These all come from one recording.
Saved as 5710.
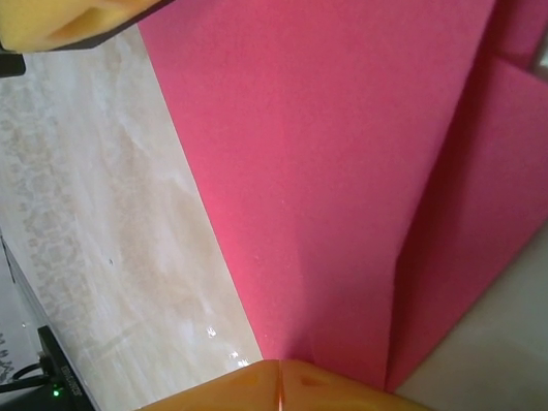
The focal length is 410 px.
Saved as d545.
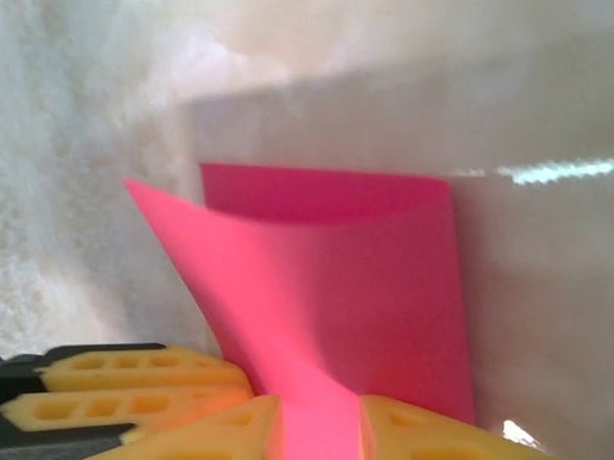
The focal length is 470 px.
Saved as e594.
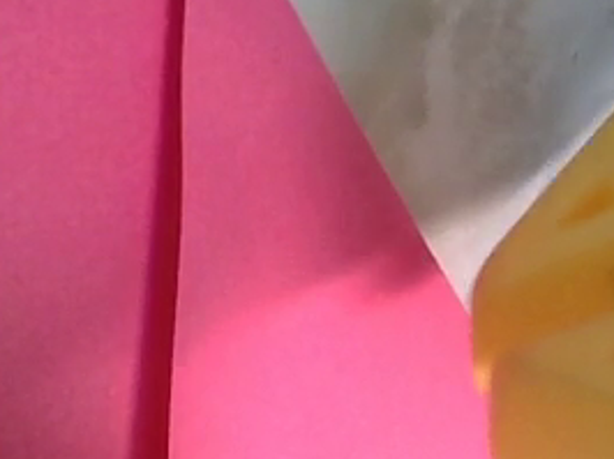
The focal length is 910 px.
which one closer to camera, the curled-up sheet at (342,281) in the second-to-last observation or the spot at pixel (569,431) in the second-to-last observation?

In the comparison between the curled-up sheet at (342,281) in the second-to-last observation and the spot at pixel (569,431) in the second-to-last observation, the closer to the camera is the spot at pixel (569,431) in the second-to-last observation.

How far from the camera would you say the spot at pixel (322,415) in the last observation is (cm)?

From the lens, the spot at pixel (322,415) in the last observation is about 10.3 centimeters away.

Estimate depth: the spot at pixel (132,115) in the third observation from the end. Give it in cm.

The spot at pixel (132,115) in the third observation from the end sits 12.6 centimeters from the camera.

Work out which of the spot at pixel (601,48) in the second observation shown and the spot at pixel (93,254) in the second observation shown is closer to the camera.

In the depth comparison of the spot at pixel (601,48) in the second observation shown and the spot at pixel (93,254) in the second observation shown, the closer one is the spot at pixel (601,48) in the second observation shown.

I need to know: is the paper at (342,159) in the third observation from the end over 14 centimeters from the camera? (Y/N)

N

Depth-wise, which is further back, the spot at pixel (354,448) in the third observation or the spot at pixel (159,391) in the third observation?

Of the spot at pixel (354,448) in the third observation and the spot at pixel (159,391) in the third observation, the one farther from the camera is the spot at pixel (354,448) in the third observation.

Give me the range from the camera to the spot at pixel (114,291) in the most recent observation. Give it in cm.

Looking through the camera, the spot at pixel (114,291) in the most recent observation is about 7.4 centimeters away.

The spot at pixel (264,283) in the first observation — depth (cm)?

By my estimate, the spot at pixel (264,283) in the first observation is 9.1 centimeters from the camera.

